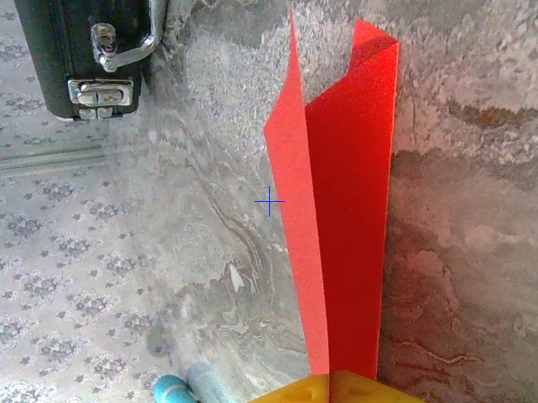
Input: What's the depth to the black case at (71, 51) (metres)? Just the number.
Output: 0.238
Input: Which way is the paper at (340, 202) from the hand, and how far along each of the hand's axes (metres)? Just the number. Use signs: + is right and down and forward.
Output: 0.003, -0.033, 0.040
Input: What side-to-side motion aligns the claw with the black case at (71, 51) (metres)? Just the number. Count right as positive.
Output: -0.155
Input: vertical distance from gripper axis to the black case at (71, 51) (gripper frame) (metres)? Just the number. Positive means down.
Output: -0.076
